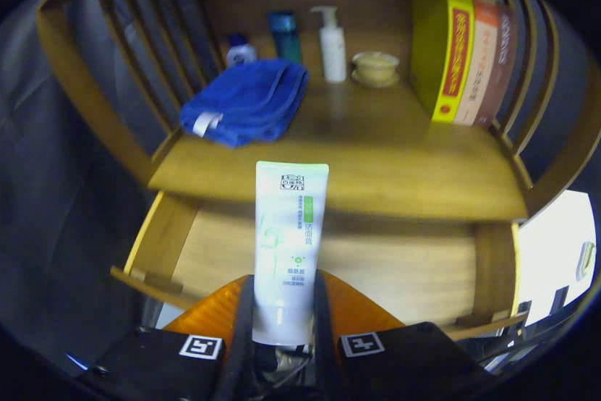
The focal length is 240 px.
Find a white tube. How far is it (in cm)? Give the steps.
Position in the image: (289, 241)
Endpoints: (254, 255), (317, 258)
Span in the image = √((317 - 254)² + (258 - 255)²) = 63 px
True span ≈ 3.2 cm
Distance from the camera = focal length · true span / span in the image = 240 · 3.2 / 63 = 12.2 cm
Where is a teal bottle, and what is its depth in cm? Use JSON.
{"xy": [286, 35], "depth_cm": 42.1}
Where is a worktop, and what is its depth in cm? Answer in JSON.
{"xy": [380, 161], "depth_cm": 34.2}
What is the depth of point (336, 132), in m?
0.40
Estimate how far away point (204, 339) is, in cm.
6.1
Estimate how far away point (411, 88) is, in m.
0.45
